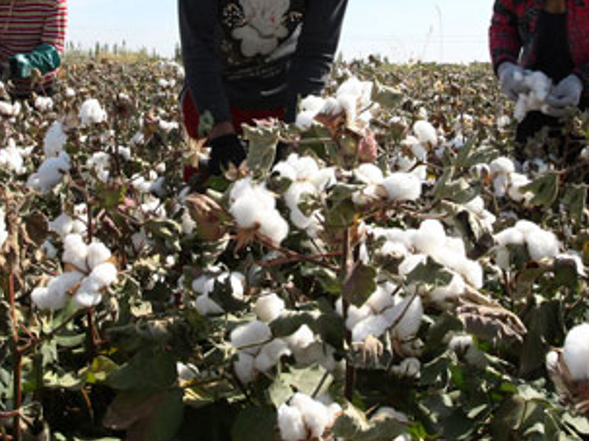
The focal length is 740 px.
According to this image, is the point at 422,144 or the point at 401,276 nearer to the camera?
the point at 401,276

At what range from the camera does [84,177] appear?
1.96 meters

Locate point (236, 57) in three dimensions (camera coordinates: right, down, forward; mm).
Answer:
(-277, -774, 3449)

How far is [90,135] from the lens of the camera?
9.05ft

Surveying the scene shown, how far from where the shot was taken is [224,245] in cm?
151

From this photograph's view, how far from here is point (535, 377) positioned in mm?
1545

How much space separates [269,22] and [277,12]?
0.07 metres

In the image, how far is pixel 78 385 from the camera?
146 cm

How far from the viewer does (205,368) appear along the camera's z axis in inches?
56.7

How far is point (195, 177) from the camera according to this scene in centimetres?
213

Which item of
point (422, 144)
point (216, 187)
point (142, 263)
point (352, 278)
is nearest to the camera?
point (352, 278)

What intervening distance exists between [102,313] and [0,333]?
0.78 feet

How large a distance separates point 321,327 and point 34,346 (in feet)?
1.88

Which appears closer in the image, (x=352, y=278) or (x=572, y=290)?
(x=352, y=278)

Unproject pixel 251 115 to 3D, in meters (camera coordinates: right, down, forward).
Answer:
(-0.22, -0.53, 3.71)

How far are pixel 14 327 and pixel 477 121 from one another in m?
4.29

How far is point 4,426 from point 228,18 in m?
2.31

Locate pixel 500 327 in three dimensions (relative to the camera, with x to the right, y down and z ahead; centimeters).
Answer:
(30, 15, 111)

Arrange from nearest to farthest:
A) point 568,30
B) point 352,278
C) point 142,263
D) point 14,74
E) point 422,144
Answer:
point 352,278, point 142,263, point 422,144, point 568,30, point 14,74

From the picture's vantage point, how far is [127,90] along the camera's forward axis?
5990 mm

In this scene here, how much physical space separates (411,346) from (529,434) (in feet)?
0.75

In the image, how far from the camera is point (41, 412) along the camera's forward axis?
1409mm
